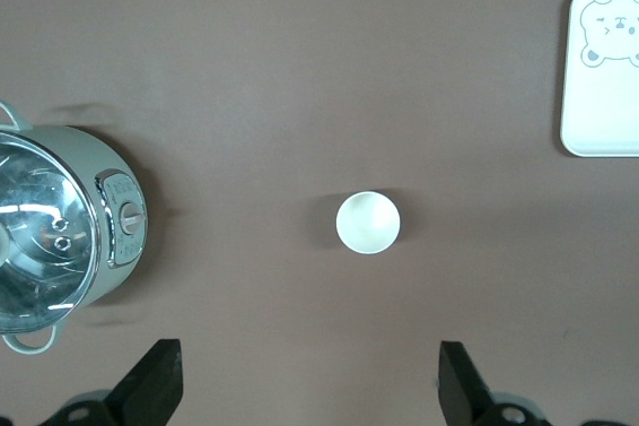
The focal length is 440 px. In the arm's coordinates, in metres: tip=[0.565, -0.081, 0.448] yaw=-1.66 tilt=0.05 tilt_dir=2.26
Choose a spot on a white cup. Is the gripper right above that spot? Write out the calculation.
White cup: at (368, 217)
Going straight down, the gripper lands at: (341, 206)
Gap right in the picture ≈ 0.035 m
Gap up in the picture ≈ -0.019 m
Picture right, in the arm's axes = (cos(yaw), sin(yaw)) = (cos(-1.66), sin(-1.66)) = (-0.089, -0.996)
Picture up, in the arm's axes = (-sin(yaw), cos(yaw)) = (0.996, -0.089)
Move = gap right × picture right + gap up × picture up = 0.035 × (-0.089, -0.996) + (-0.019) × (0.996, -0.089) = (-0.022, -0.033) m
Target = tip + move = (0.565, -0.081) + (-0.022, -0.033) = (0.543, -0.114) m
Distance to move = √((-0.022)² + (-0.033)²) = 0.040 m
Lined up (within 0.02 m)? 0.040 ≥ 0.02, so no
